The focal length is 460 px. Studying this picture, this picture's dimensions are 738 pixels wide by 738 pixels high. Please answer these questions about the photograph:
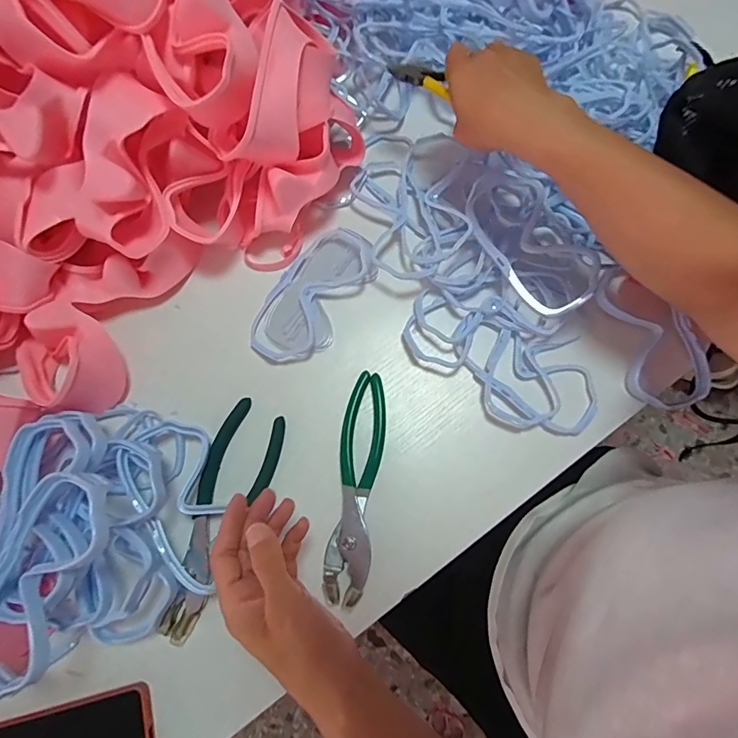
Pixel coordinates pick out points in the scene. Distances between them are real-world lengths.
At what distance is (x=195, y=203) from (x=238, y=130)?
8.3 cm

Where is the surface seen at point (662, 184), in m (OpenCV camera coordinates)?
(0.208, -0.130, 0.324)

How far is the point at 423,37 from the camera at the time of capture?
0.504m

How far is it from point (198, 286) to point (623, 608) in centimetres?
44.7

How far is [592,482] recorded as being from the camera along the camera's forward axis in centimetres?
46.2

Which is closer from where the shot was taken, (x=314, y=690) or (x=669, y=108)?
(x=314, y=690)

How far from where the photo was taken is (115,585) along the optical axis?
380mm

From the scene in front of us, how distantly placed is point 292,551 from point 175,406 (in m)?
0.189

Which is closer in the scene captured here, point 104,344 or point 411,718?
point 411,718

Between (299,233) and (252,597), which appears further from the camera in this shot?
(299,233)

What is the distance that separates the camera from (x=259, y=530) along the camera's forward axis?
29.9 centimetres

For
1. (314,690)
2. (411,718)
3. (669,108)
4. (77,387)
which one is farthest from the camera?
(77,387)

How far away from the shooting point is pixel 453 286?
44.9 centimetres

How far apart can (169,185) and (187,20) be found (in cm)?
13.2

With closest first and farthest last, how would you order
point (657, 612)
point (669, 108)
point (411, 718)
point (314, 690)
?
point (657, 612), point (314, 690), point (411, 718), point (669, 108)

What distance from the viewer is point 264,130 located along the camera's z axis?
0.384 metres

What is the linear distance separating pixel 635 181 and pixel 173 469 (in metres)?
0.444

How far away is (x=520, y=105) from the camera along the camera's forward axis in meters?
0.347

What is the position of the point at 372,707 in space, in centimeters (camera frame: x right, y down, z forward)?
(0.2, 20.6, 27.9)

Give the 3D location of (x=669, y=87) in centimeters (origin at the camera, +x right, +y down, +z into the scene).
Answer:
(31.8, -29.8, 48.5)

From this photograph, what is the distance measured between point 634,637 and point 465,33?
0.567 m

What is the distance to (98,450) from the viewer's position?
1.214 ft

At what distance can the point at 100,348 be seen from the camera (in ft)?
1.386
